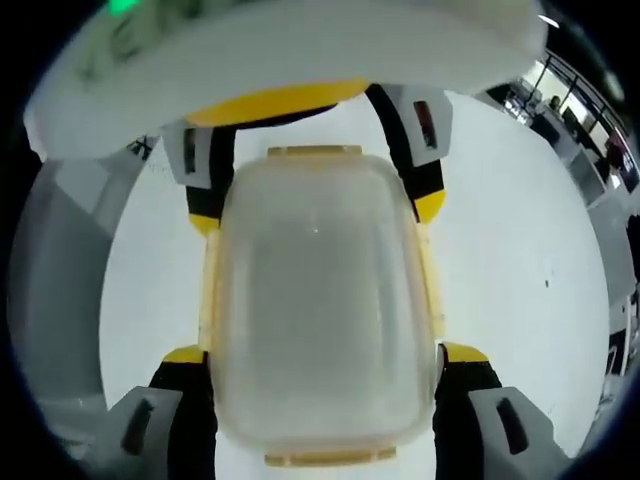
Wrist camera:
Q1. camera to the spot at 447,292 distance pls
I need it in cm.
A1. 17.0cm

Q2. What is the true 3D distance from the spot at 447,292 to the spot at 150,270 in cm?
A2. 29.9cm

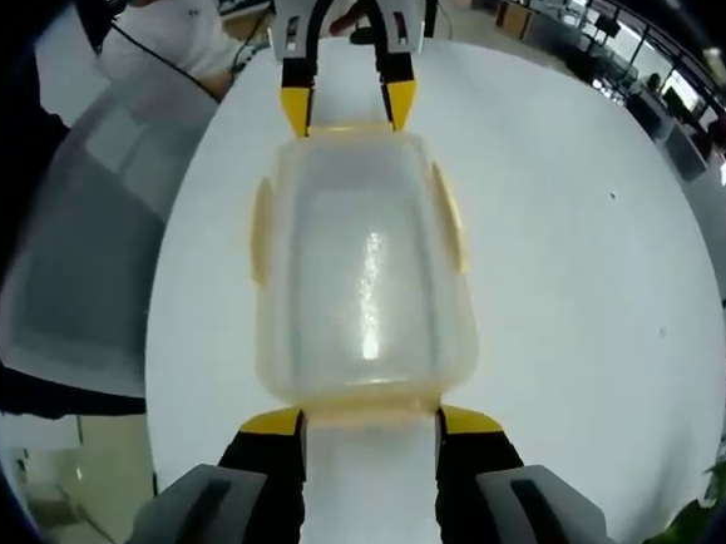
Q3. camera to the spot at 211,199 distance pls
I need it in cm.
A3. 25.0cm

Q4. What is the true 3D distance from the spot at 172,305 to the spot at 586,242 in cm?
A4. 44.3cm

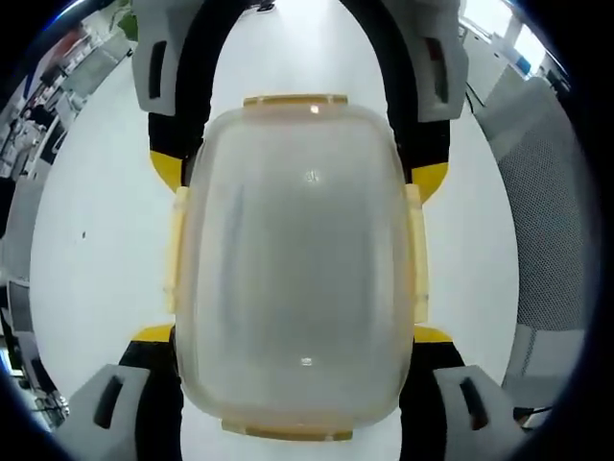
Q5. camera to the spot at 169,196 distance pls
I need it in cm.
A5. 17.8cm

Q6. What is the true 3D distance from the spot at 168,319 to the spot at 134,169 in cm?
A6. 20.0cm

